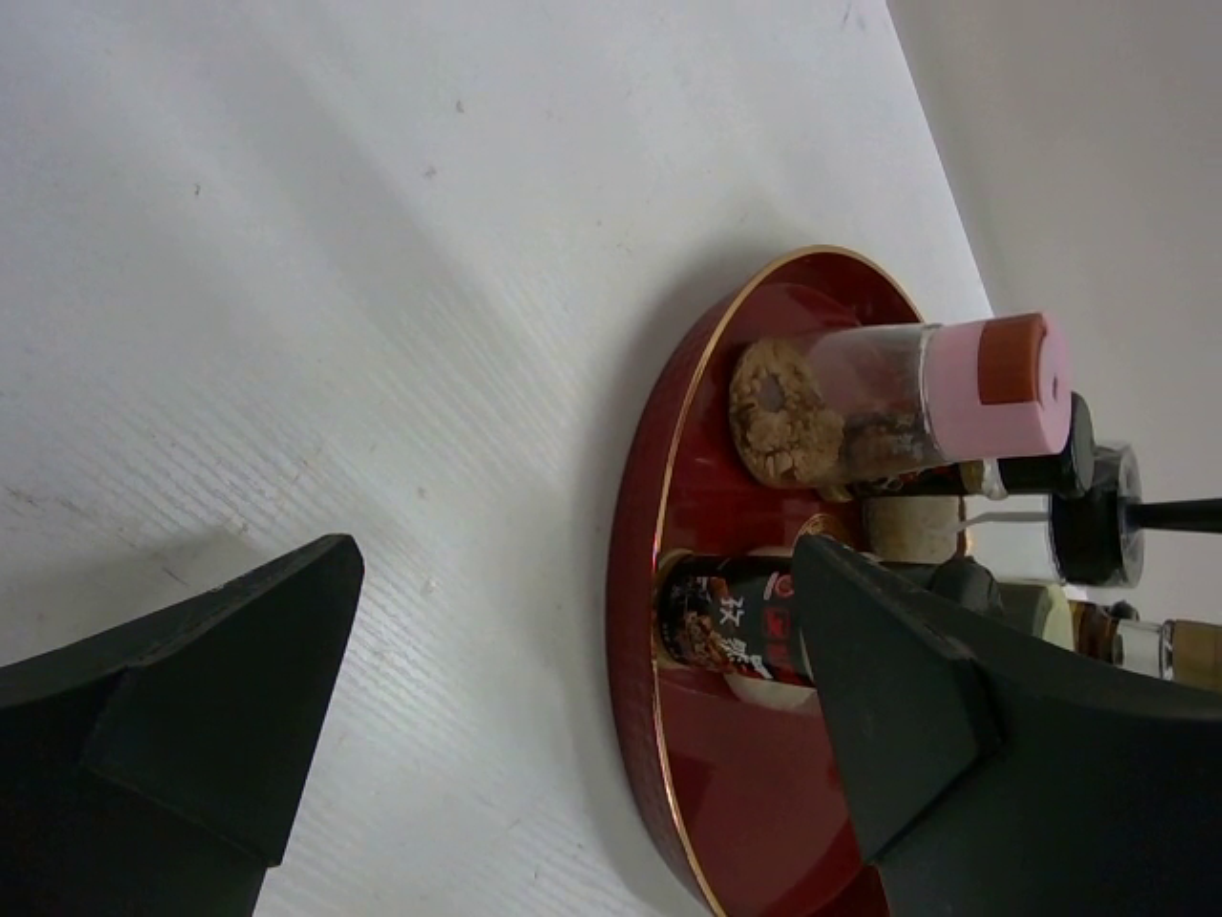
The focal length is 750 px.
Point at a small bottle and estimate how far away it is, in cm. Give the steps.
Position in the image: (850, 405)
Edges: (890, 325), (909, 473)
Size in pixels = √((909 − 890)² + (473 − 325)²) = 149 px
Real size ≈ 5.3 cm
Depth = focal length × real size ÷ size in pixels = 750 × 5.3 ÷ 149 = 26.7 cm
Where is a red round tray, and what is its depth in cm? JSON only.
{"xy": [736, 784], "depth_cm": 28.5}
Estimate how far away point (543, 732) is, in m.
0.22
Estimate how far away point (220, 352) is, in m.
0.16
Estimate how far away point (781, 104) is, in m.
0.34
